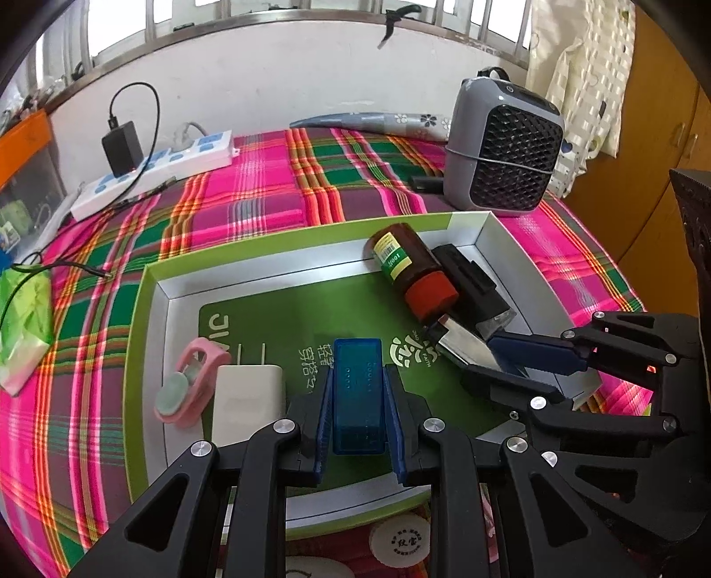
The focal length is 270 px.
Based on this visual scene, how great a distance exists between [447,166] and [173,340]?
0.25m

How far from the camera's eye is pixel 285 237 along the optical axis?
150 millimetres

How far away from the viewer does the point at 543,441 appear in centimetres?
7.3

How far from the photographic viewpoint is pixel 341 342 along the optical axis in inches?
4.78

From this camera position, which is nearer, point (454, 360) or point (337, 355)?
point (337, 355)

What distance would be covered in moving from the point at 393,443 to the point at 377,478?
0.05 metres

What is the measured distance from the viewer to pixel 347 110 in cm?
45.2

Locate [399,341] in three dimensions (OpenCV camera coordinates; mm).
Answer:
(25, 22, 151)

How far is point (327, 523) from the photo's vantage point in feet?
0.23

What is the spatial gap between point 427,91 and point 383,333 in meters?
0.58

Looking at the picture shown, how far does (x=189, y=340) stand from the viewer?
14.0cm

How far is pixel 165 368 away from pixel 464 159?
0.26 meters

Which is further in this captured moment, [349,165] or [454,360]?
[349,165]

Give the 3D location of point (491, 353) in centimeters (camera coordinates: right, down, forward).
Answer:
(7.6, 2.9, 13.8)

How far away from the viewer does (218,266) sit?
0.491 ft

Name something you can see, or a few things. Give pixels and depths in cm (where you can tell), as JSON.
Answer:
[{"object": "green-floored tray", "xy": [156, 338], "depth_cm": 12.8}, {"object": "translucent blue box", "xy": [358, 396], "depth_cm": 10.9}, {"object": "white power strip", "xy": [151, 174], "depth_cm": 23.4}, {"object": "green packet", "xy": [22, 320]}, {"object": "bottle", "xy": [409, 271], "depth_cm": 15.0}, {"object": "pink clip", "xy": [189, 385], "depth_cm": 10.6}]

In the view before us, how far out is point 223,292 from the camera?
0.16 meters
